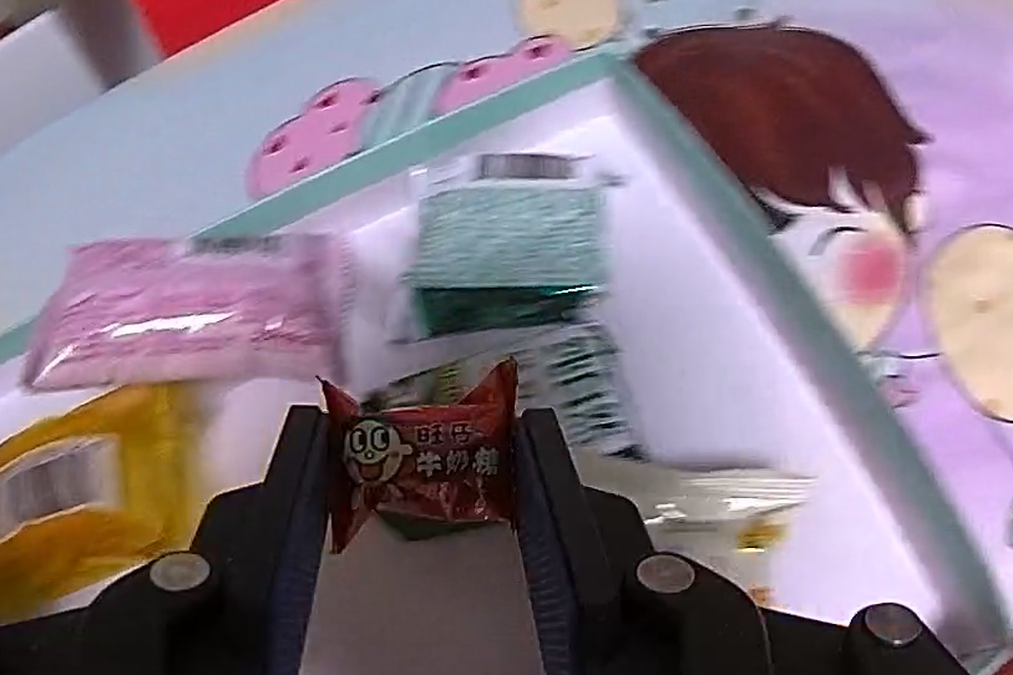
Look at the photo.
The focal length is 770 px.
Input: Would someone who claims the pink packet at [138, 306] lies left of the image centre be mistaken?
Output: no
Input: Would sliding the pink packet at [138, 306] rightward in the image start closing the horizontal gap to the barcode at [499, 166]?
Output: yes
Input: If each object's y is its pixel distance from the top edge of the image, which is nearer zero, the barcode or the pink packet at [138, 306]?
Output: the barcode
